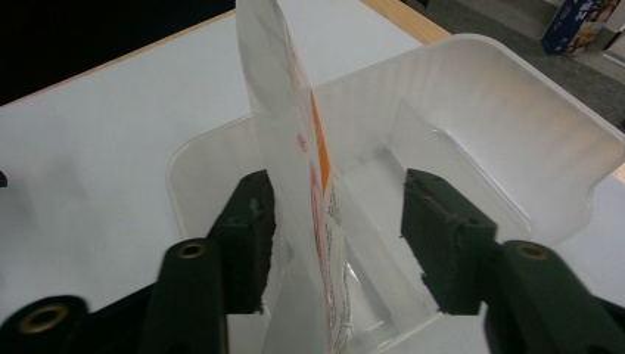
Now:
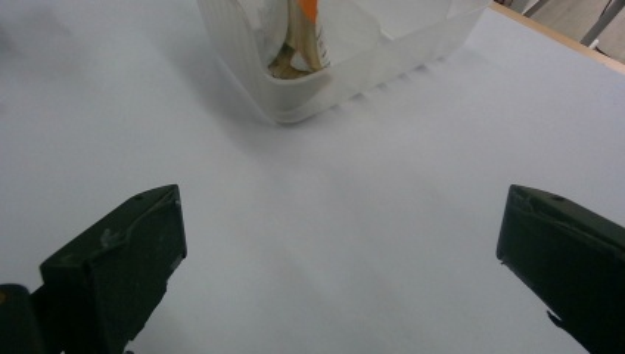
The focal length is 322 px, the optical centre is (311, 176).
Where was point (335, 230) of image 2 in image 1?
out of view
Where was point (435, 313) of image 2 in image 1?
out of view
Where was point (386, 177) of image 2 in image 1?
out of view
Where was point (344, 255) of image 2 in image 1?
out of view
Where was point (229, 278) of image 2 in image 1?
out of view
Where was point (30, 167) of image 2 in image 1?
out of view
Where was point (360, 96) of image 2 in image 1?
[396, 322]
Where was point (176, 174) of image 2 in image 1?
out of view
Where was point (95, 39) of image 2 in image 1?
[108, 205]
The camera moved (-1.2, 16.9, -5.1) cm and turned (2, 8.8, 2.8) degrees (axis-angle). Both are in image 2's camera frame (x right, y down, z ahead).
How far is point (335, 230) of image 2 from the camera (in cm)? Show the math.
Match in image 1: out of view, so can't triangulate
Estimated depth ≈ 20.1 cm
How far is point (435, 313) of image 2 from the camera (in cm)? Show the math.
Match in image 1: out of view, so can't triangulate
Estimated depth ≈ 17.6 cm
